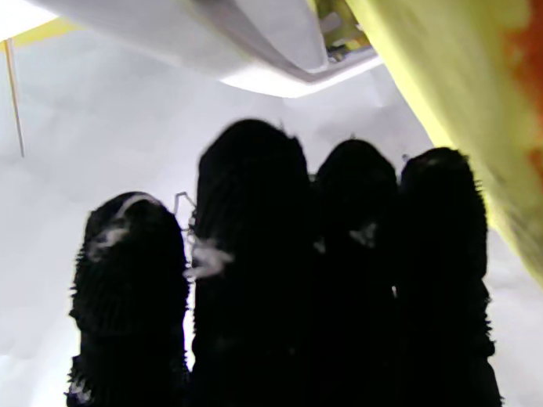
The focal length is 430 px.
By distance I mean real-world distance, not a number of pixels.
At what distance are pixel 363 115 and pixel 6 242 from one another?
0.563m

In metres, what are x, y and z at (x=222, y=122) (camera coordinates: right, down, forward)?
(-0.075, -0.129, 0.710)

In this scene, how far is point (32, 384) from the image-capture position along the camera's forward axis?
0.646 m

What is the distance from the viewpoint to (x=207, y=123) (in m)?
0.703

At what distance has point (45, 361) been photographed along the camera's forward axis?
64.7 centimetres

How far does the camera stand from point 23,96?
63.1 centimetres

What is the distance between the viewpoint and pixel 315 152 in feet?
2.437

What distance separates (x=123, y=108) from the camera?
0.668 meters

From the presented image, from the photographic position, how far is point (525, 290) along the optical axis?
62.5 cm

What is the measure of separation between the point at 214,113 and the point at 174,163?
0.103 metres

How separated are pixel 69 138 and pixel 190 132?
16.3 centimetres

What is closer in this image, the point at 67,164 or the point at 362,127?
the point at 67,164

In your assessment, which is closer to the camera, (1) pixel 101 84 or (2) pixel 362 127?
(1) pixel 101 84

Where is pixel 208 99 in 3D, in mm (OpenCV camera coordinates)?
(-95, -163, 704)

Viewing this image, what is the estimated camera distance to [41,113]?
25.19 inches

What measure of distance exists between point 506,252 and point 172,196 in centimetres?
53.2

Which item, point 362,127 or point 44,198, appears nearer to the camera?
point 44,198

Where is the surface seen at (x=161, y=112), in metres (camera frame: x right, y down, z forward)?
(-0.162, -0.137, 0.682)

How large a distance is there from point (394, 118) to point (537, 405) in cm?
52.1

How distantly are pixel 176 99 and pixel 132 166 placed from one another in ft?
0.397

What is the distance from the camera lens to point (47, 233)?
64.6 cm
